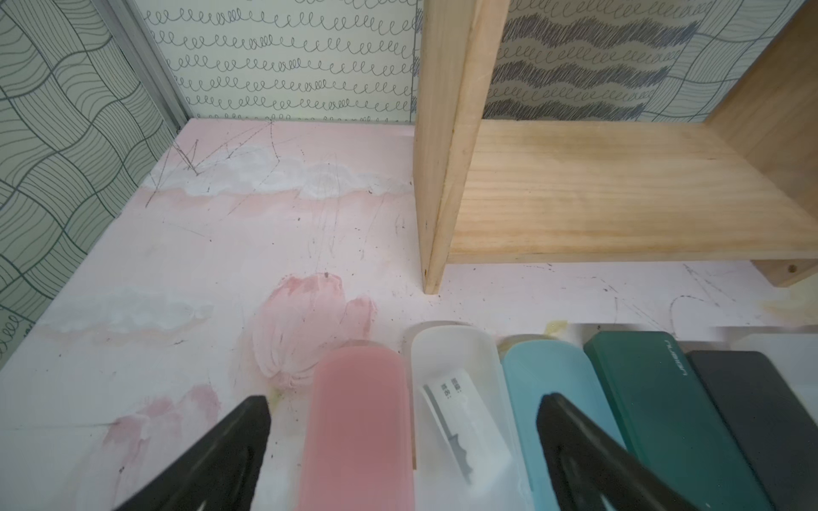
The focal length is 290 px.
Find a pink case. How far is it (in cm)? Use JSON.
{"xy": [356, 465], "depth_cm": 19.4}
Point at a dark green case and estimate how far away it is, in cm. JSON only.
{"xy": [677, 437], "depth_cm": 20.4}
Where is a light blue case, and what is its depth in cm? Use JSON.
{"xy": [546, 366], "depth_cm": 23.8}
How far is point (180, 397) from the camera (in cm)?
23.0
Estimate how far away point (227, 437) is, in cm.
7.4
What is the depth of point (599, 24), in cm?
41.5
